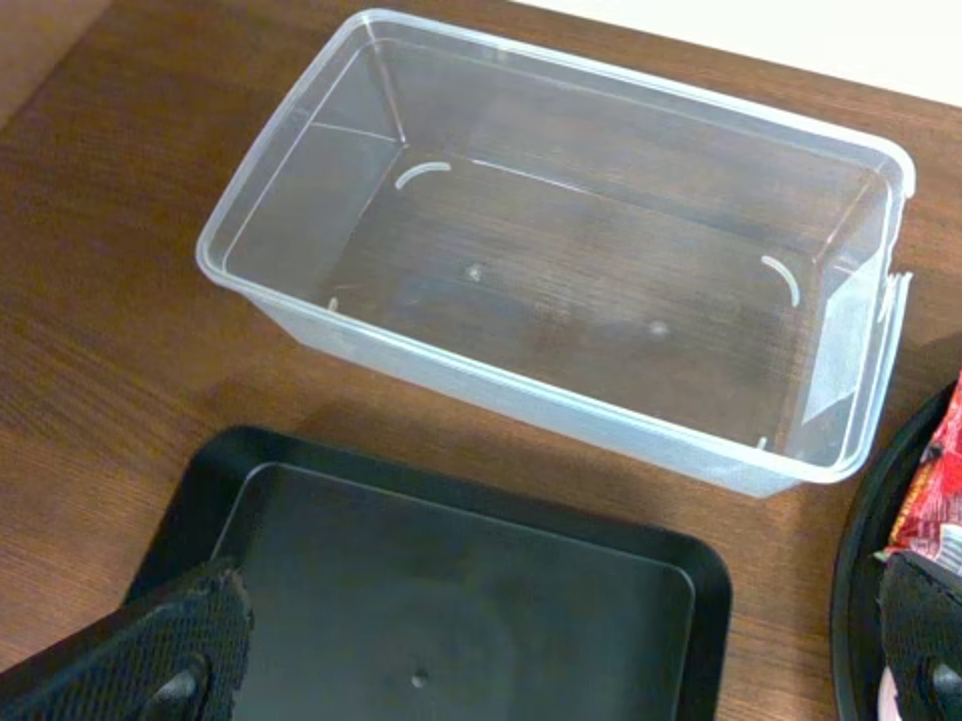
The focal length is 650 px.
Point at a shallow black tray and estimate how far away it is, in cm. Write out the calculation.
Pixel: (461, 601)
Endpoints: (150, 550), (716, 692)
Apparent size = sqrt((716 - 150)**2 + (692 - 550)**2) = 584 px
Physical size ~ 27.5 cm
Distance from the camera = focal length * physical size / apparent size = 650 * 27.5 / 584 = 30.6 cm
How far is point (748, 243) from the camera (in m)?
0.419
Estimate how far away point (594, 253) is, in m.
0.416
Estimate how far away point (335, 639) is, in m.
0.322
